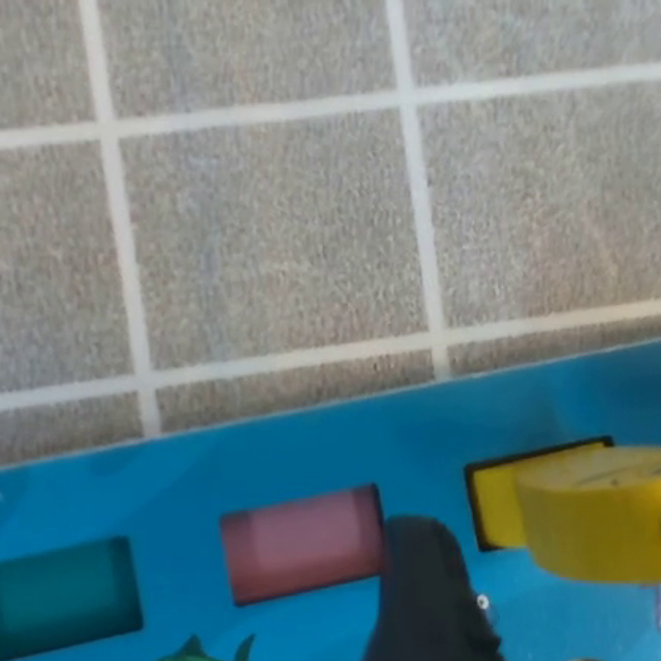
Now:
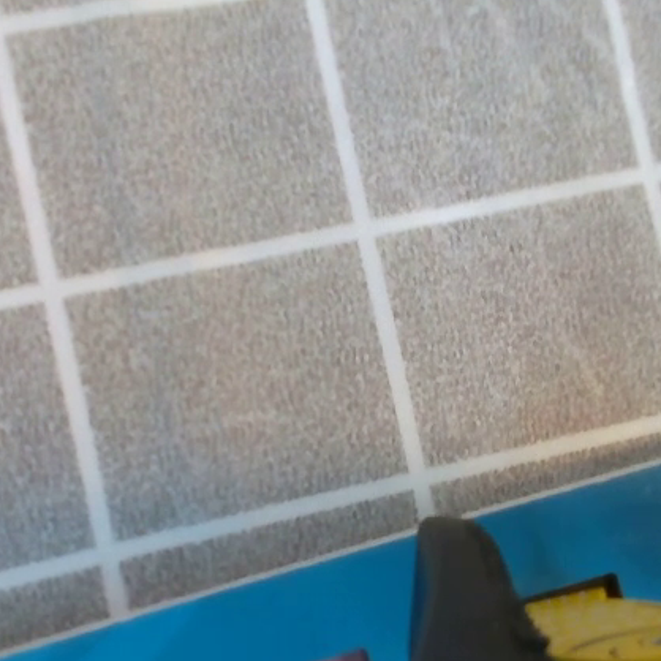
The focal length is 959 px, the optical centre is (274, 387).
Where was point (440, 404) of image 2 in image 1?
[464, 270]
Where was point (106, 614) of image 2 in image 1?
[141, 434]
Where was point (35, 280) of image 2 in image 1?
[93, 118]
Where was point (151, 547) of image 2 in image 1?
[185, 379]
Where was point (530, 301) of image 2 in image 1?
[557, 180]
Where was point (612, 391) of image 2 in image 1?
[625, 272]
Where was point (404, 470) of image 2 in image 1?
[424, 329]
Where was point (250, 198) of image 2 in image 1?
[301, 58]
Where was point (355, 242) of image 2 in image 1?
[396, 109]
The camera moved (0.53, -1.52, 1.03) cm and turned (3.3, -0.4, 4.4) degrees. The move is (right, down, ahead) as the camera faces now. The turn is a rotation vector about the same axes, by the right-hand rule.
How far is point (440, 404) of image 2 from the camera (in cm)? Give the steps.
Match in image 1: (464, 270)
Lens distortion: small
With the camera's turn undone = (464, 270) rotated by (-3.3, 0.4, -4.4) degrees = (462, 311)
Shift in y = 311 - 404 = -93 px
Pixels from centre = 311 - 387 = -76 px
Depth = (focal length * move down - pixels from centre * move ahead) / shift = (959 * (-1.52) - (-76) * 1.03) / (-93) = (-1457.68 - (-78.28)) / (-93) = -1379.4 / (-93) = 14.8 cm
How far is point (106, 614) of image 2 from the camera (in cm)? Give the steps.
Match in image 1: (141, 434)
Lens distortion: small
With the camera's turn undone = (141, 434) rotated by (-3.3, 0.4, -4.4) degrees = (153, 499)
Shift in y = 499 - 614 = -115 px
Pixels from centre = 499 - 387 = 112 px
Depth = (focal length * move down - pixels from centre * move ahead) / shift = (959 * (-1.52) - 112 * 1.03) / (-115) = (-1457.68 - 115.36) / (-115) = -1573.04 / (-115) = 13.7 cm
